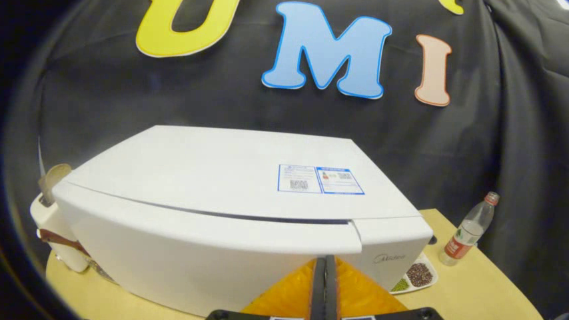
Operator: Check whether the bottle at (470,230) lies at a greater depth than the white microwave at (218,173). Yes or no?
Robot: yes
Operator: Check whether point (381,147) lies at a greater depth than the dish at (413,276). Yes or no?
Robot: yes
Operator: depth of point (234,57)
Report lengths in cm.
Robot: I'd say 48.5 centimeters.
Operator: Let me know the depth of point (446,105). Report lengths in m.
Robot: Point (446,105) sits about 0.566 meters away.
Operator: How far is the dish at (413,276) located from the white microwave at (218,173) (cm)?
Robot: approx 45.3 centimeters
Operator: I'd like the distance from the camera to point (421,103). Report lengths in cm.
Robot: Point (421,103) sits about 56.6 centimeters away.
